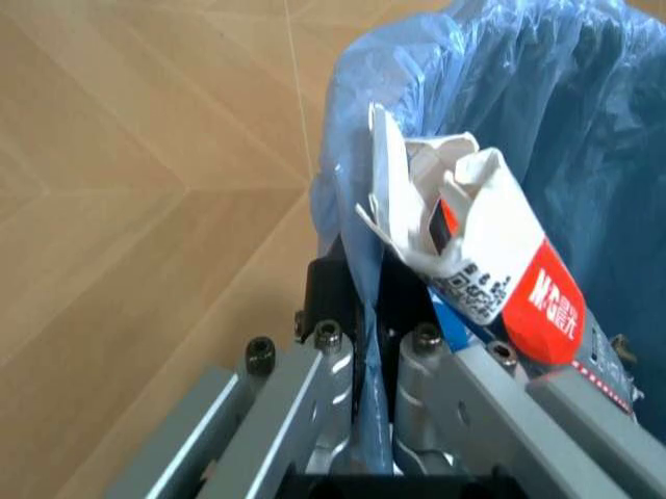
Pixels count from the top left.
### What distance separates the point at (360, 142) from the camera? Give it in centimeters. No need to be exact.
Roughly 13cm.

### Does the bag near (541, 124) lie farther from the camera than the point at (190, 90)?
No.

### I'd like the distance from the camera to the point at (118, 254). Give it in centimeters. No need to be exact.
It's roughly 48cm from the lens.

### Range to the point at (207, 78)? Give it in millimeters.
Around 667mm.

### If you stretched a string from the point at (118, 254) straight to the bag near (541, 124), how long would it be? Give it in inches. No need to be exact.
About 21in, straight-line.

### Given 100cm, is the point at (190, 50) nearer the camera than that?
Yes.

